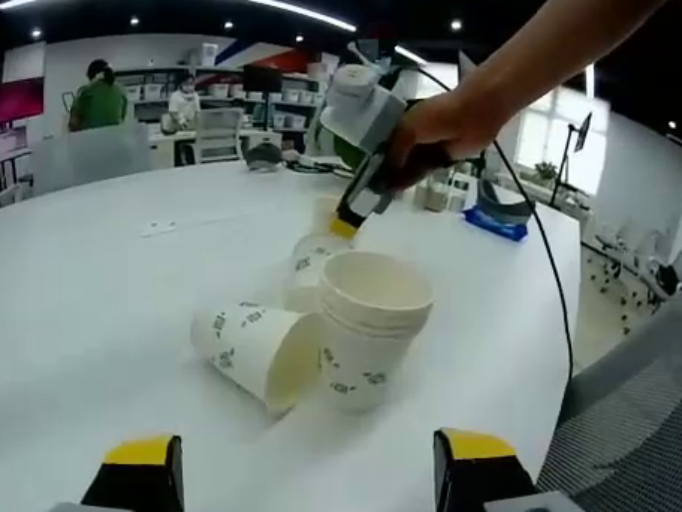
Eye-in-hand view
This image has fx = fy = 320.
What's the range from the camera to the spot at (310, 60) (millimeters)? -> Maybe 5429 mm.
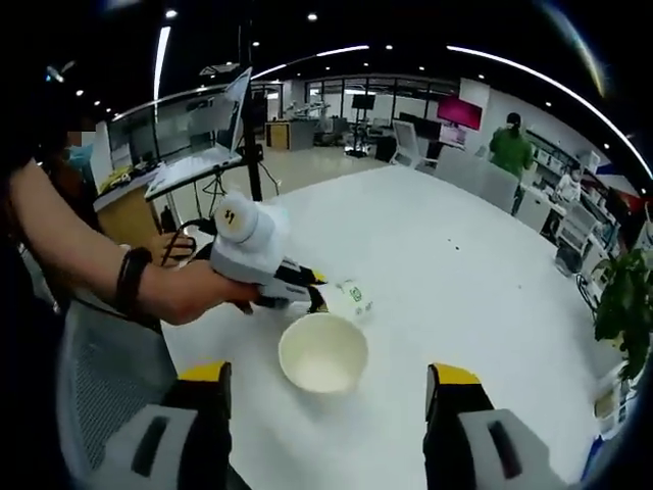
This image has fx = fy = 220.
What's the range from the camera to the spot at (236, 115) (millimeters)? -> Maybe 396 mm.
